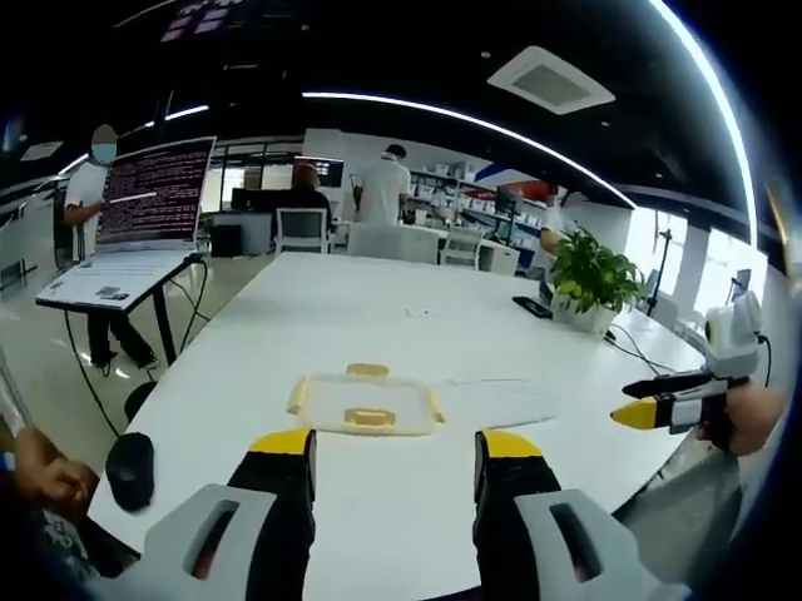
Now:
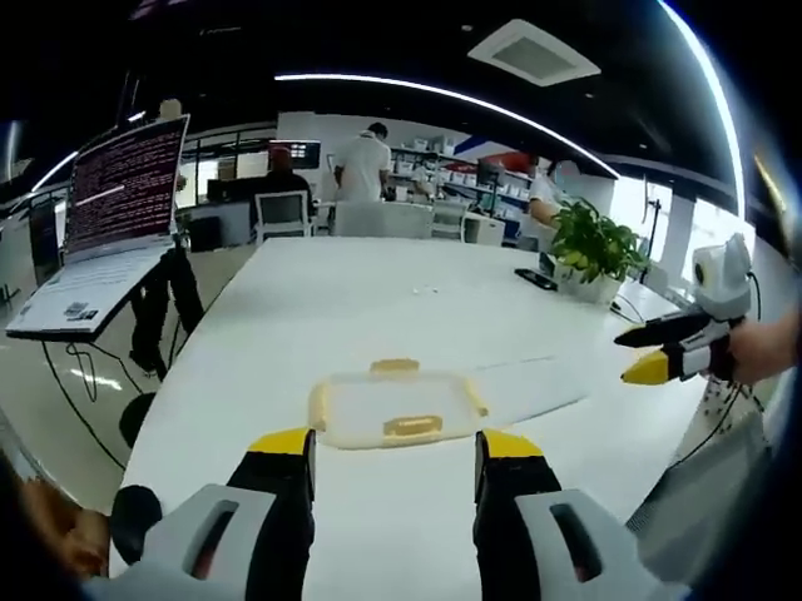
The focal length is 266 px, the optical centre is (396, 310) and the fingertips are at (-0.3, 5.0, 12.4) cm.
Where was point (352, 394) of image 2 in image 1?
[327, 390]
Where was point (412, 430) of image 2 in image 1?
[368, 420]
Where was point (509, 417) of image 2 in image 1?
[465, 425]
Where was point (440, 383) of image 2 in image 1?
[407, 390]
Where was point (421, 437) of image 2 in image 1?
[376, 429]
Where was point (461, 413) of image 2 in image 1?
[420, 416]
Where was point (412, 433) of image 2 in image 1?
[368, 424]
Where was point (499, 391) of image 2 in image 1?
[462, 402]
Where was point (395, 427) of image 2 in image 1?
[353, 415]
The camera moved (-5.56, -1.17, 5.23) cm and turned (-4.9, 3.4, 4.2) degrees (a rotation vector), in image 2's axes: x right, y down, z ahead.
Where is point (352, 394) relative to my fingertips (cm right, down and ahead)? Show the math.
In image 1: (327, 390)
Lens distortion: small
With the camera's turn undone = (327, 390) rotated by (4.9, -3.4, -4.2) degrees = (317, 372)
Shift in x = 317 − 352 = -35 px
Pixels from centre = 317 − 396 = -79 px
Depth = (focal length × move right − pixels from centre × move ahead) / shift = (266 × (-5.56) − (-79) × 5.23) / (-35) = (-1478.96 − (-413.17)) / (-35) = -1065.79 / (-35) = 30.5 cm
Right of the camera ≈ -5.3 cm
Down from the camera ≈ 10.2 cm
From the fingertips = (right, down, depth) − fingertips = (-5.3, 10.2, 30.5) − (-0.3, 5.0, 12.4) = (-5.0, 5.2, 18.1) cm
Between the fingers? no
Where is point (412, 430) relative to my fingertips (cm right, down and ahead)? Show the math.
In image 1: (368, 420)
Lens distortion: small
With the camera's turn undone = (368, 420) rotated by (4.9, -3.4, -4.2) degrees = (360, 397)
Shift in x = 360 − 412 = -52 px
Pixels from centre = 360 − 396 = -36 px
Depth = (focal length × move right − pixels from centre × move ahead) / shift = (266 × (-5.56) − (-36) × 5.23) / (-52) = (-1478.96 − (-188.28)) / (-52) = -1290.68 / (-52) = 24.8 cm
Right of the camera ≈ 1.6 cm
Down from the camera ≈ 12.1 cm
From the fingertips = (right, down, depth) − fingertips = (1.6, 12.1, 24.8) − (-0.3, 5.0, 12.4) = (1.9, 7.1, 12.4) cm
Between the fingers? no
